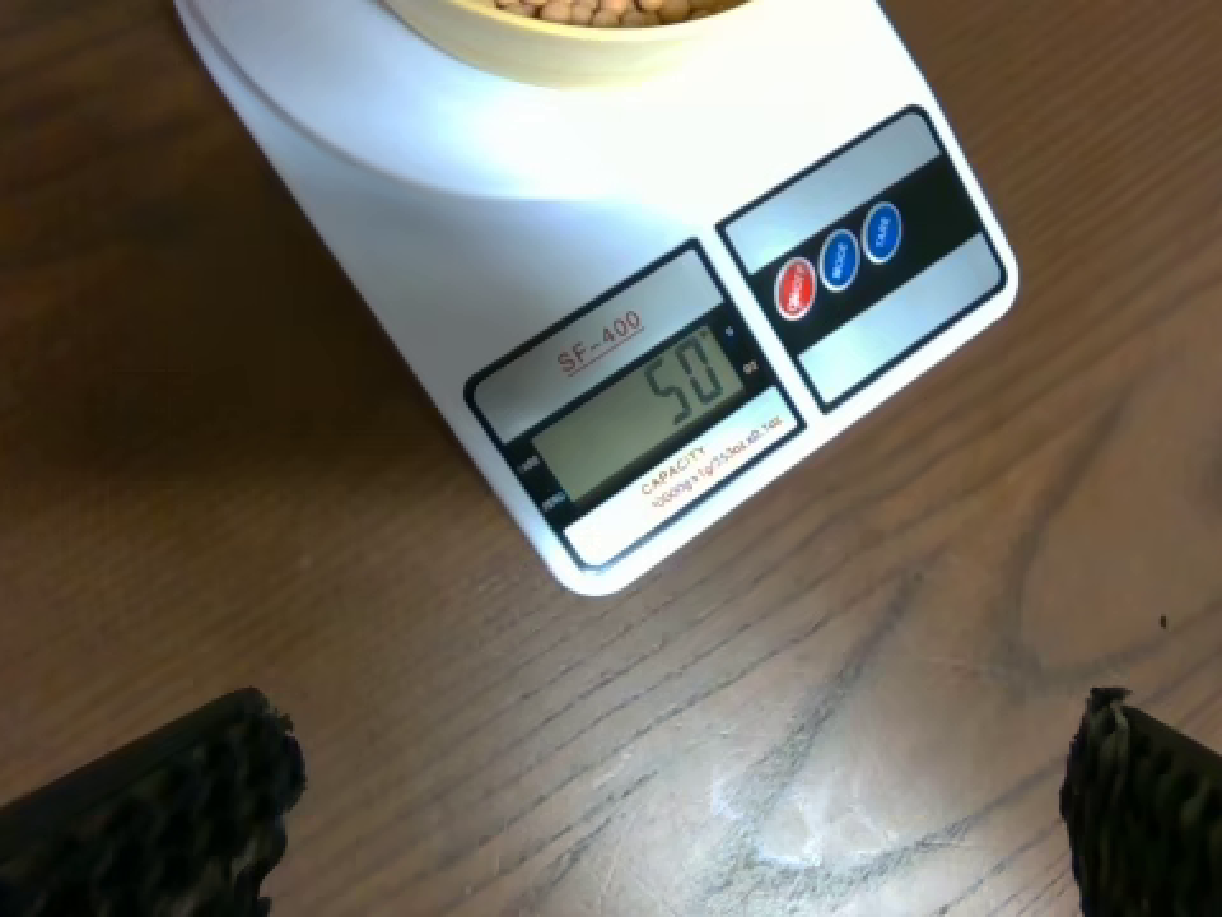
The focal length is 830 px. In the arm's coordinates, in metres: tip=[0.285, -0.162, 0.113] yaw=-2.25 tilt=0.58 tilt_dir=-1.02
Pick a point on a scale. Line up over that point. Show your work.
Scale: at (668, 263)
Going straight down, the gripper lands at: (585, 632)
Offset right in the image ≈ 0.014 m
Offset up in the image ≈ 0.089 m
Image right, in the arm's axes = (cos(yaw), sin(yaw)) = (cos(-2.25), sin(-2.25)) = (-0.628, -0.778)
Image up, in the arm's axes = (-sin(yaw), cos(yaw)) = (0.778, -0.628)
Move = offset right * image right + offset up * image up = 0.014 * (-0.628, -0.778) + 0.089 * (0.778, -0.628) = (0.060, -0.067) m
Goal = tip + move = (0.285, -0.162) + (0.060, -0.067) = (0.345, -0.229) m
Distance to move = sqrt(0.060^2 + (-0.067)^2) = 0.090 m
Lined up before moving (within 0.02 m)? 0.090 >= 0.02, so no
